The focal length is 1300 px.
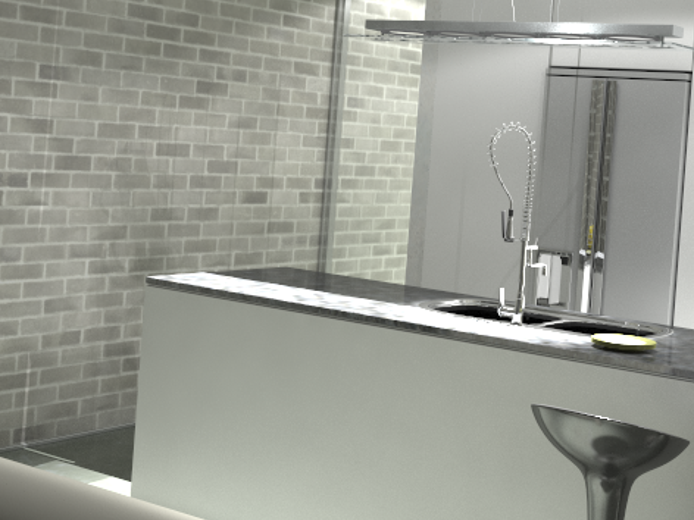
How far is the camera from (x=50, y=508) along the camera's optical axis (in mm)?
3315

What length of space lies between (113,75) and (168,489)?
2270 millimetres

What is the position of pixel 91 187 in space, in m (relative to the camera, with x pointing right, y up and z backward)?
(-1.27, 0.37, -6.61)

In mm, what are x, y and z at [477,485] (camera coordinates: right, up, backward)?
(447, -768, -4522)

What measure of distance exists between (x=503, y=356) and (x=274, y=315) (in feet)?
3.33

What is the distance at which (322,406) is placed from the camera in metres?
4.91

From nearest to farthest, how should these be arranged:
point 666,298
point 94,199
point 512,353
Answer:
1. point 512,353
2. point 666,298
3. point 94,199

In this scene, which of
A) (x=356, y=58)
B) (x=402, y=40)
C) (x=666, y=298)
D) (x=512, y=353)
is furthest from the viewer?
(x=356, y=58)

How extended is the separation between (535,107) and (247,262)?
206 centimetres

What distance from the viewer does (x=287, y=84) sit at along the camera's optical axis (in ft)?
25.3

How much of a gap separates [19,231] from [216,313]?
1532 millimetres

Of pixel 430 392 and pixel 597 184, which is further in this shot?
pixel 597 184

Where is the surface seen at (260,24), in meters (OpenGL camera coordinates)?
(-0.50, 1.36, -7.46)

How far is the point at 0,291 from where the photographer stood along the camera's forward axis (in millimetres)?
6254

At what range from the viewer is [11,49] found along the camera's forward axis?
240 inches

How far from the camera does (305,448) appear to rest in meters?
4.97

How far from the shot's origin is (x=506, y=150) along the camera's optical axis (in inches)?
258

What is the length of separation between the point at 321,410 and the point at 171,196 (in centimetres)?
248

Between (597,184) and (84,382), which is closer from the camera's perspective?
(597,184)

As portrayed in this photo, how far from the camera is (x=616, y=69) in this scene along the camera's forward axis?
631 cm

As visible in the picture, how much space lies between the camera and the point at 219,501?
17.2ft

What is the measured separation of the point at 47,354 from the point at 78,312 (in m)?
0.26

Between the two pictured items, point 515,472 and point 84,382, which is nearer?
point 515,472
